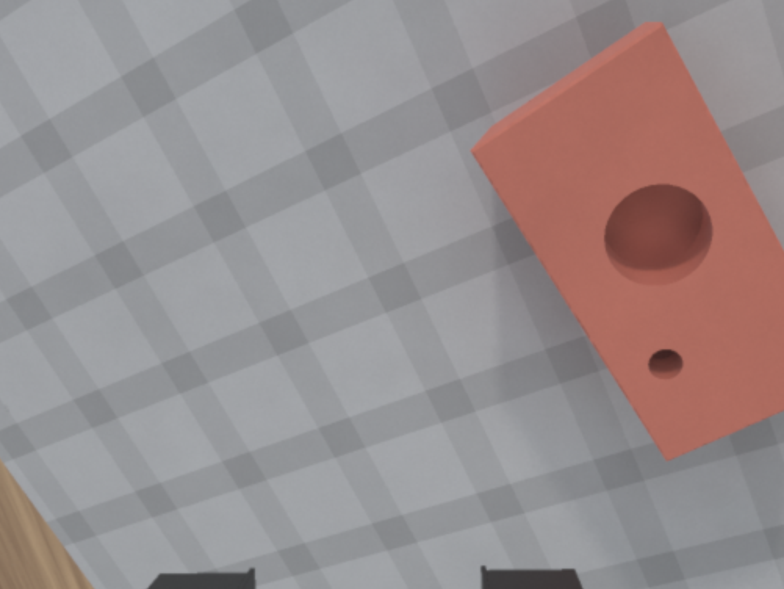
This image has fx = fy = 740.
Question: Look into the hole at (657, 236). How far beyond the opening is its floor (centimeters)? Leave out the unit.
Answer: 1.1

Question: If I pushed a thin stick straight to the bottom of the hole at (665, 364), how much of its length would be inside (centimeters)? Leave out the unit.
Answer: 0.9

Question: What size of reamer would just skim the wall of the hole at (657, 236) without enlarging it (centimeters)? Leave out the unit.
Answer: 1.7

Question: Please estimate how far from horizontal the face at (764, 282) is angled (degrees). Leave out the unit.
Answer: 0

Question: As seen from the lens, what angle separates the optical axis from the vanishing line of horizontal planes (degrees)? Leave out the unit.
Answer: 66

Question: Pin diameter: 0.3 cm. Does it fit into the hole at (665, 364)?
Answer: Yes

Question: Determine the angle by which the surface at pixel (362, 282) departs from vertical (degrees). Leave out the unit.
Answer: 90

